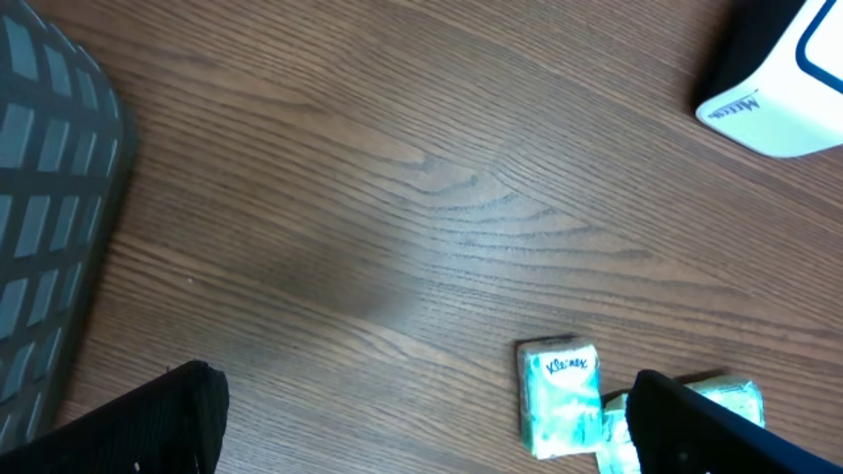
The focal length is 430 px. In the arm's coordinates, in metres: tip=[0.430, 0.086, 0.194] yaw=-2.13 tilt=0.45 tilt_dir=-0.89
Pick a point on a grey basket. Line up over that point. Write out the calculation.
Grey basket: at (66, 123)
Spot straight below the gripper: (377, 278)
Error right in the image ≈ -0.137 m
Error up in the image ≈ 0.079 m
Image right, in the arm's axes = (cos(yaw), sin(yaw)) = (cos(-2.13), sin(-2.13)) = (-0.531, -0.848)
Image up, in the arm's axes = (-sin(yaw), cos(yaw)) = (0.848, -0.531)
Move = error right · image right + error up · image up = -0.137 · (-0.531, -0.848) + 0.079 · (0.848, -0.531) = (0.140, 0.074) m
Goal = tip + move = (0.430, 0.086) + (0.140, 0.074) = (0.570, 0.160) m
Distance to move = √(0.140² + 0.074²) = 0.158 m
Lined up before moving (within 0.02 m)? 0.158 ≥ 0.02, so no
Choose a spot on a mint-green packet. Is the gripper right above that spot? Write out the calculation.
Mint-green packet: at (557, 361)
Spot straight below the gripper: (377, 278)
Error right in the image ≈ 0.119 m
Error up in the image ≈ -0.054 m
Image right, in the arm's axes = (cos(yaw), sin(yaw)) = (cos(-2.13), sin(-2.13)) = (-0.531, -0.848)
Image up, in the arm's axes = (-sin(yaw), cos(yaw)) = (0.848, -0.531)
Move = error right · image right + error up · image up = 0.119 · (-0.531, -0.848) + (-0.054) · (0.848, -0.531) = (-0.109, -0.072) m
Goal = tip + move = (0.430, 0.086) + (-0.109, -0.072) = (0.321, 0.014) m
Distance to move = √((-0.109)² + (-0.072)²) = 0.131 m
Lined up (within 0.02 m)? 0.131 ≥ 0.02, so no
